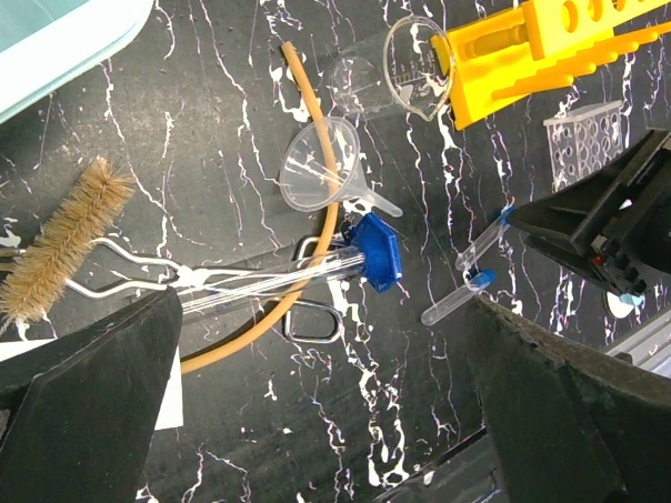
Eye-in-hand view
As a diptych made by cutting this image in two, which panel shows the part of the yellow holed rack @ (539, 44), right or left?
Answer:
right
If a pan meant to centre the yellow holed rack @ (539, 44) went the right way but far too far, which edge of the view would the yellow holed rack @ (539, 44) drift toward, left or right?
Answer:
left
